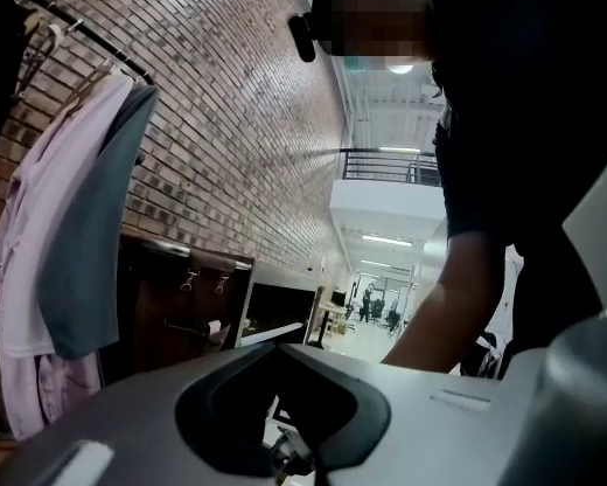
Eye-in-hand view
The spot at pixel (367, 144): how much farther than the spot at pixel (357, 196)?
=> around 5.1 ft
The spot at pixel (341, 234): how much farther than the spot at pixel (176, 250)?
=> around 14.4 ft
The spot at pixel (246, 252): how much farther than the spot at pixel (127, 155)?
=> around 3.4 ft
